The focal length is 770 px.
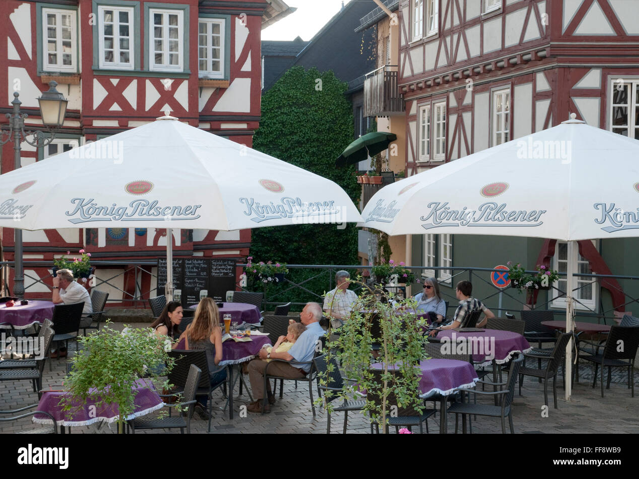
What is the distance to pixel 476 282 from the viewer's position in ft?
61.9

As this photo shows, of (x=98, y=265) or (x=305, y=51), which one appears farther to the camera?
(x=305, y=51)

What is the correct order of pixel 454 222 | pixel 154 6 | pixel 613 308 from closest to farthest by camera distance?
pixel 454 222, pixel 613 308, pixel 154 6

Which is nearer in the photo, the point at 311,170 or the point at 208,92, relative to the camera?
the point at 208,92

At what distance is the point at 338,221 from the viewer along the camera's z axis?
27.0 feet

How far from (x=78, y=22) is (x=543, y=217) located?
53.0ft

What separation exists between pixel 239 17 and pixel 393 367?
17.2 m

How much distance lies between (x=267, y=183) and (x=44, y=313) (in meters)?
5.10

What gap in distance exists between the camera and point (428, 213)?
7512 mm

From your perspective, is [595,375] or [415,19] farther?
[415,19]

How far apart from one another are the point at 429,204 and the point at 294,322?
2499 millimetres

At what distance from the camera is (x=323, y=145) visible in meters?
30.5

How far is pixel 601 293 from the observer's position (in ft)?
50.4

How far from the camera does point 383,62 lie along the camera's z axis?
89.9 ft

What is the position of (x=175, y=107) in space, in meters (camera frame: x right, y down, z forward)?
(-3.74, -3.43, 19.89)

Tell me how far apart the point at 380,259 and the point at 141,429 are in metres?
18.7

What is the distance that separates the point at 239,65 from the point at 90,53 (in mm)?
4042

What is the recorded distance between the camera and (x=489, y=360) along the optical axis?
8969 mm

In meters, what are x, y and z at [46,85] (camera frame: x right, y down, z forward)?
(-7.07, -3.98, 19.84)

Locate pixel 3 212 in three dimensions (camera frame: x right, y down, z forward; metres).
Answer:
(-3.07, -0.26, 7.48)

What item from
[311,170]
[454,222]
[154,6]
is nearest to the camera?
[454,222]

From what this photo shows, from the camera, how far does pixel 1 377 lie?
834 centimetres

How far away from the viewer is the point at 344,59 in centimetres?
3244
